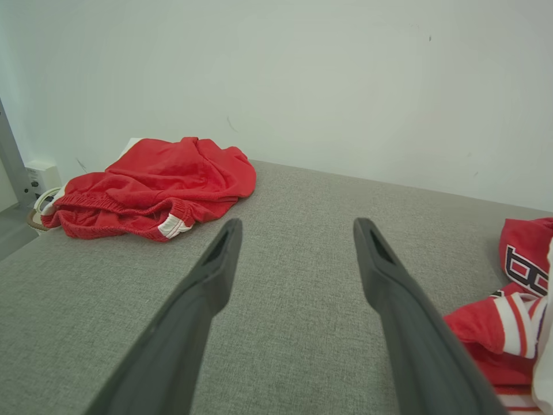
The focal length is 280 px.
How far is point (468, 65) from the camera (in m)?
0.53
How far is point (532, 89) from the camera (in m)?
0.53
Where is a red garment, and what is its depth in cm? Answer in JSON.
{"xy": [113, 206], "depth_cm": 31.2}
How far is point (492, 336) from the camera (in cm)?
18.6
